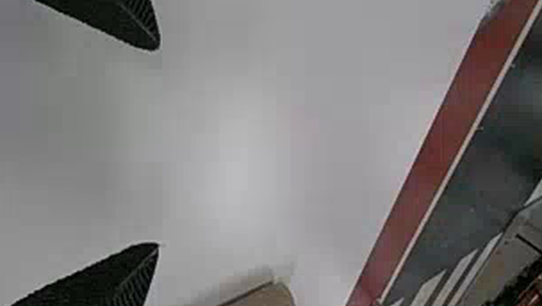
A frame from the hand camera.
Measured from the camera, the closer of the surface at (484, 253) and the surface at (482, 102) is the surface at (482, 102).
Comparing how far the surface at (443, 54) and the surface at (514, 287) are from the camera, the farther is the surface at (514, 287).
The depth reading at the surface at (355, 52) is 32 centimeters.
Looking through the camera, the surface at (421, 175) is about 260 centimeters away.
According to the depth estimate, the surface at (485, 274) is 627 centimeters from the camera.
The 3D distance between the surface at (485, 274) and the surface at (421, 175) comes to 492 centimeters.
